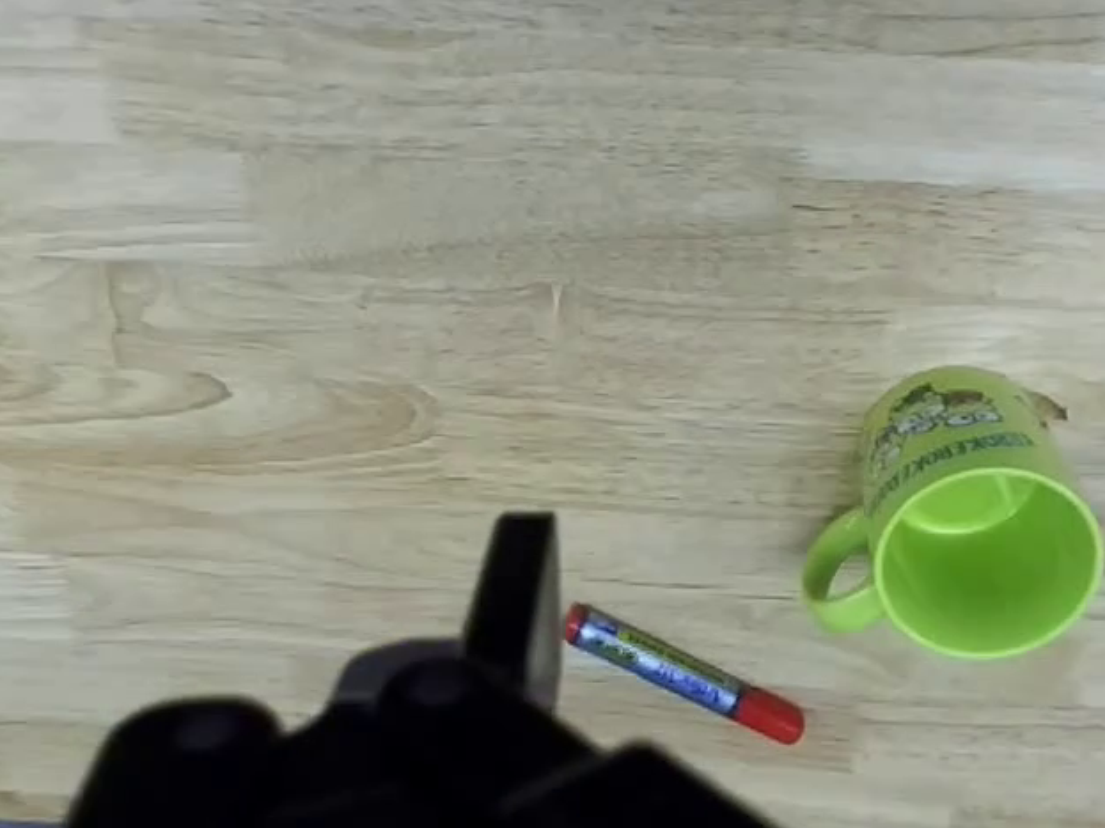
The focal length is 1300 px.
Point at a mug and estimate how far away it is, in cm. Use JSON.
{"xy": [976, 527], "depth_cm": 57.7}
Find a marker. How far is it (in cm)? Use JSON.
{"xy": [598, 633], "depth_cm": 62.1}
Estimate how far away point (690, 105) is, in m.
0.521
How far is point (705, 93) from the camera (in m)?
0.518
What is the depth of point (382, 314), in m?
0.565
